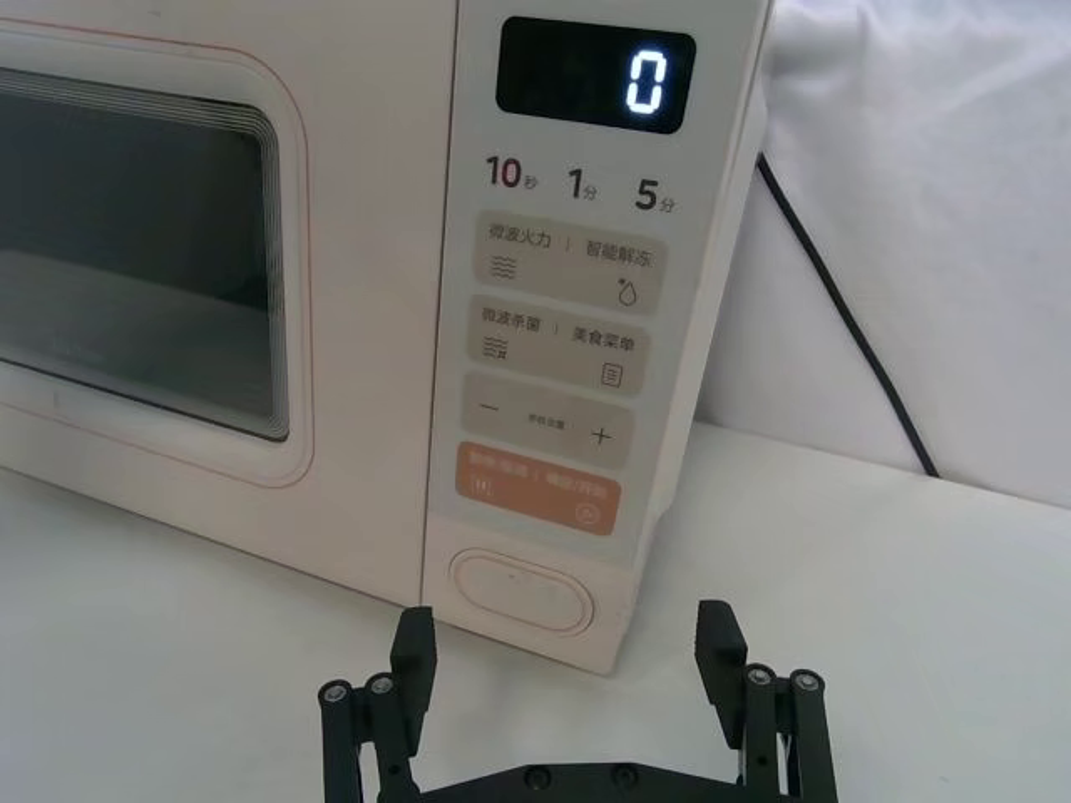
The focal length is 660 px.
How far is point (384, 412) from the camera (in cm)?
23.7
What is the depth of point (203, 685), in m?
0.24
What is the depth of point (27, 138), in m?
0.25
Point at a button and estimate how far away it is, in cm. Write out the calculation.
Pixel: (521, 589)
Edge pixels: (451, 567), (591, 616)
Size in the image = √((591 - 451)² + (616 - 567)²) = 148 px
True size ≈ 5.6 cm
Distance from the camera = focal length · true size / size in the image = 660 · 5.6 / 148 = 25.0 cm
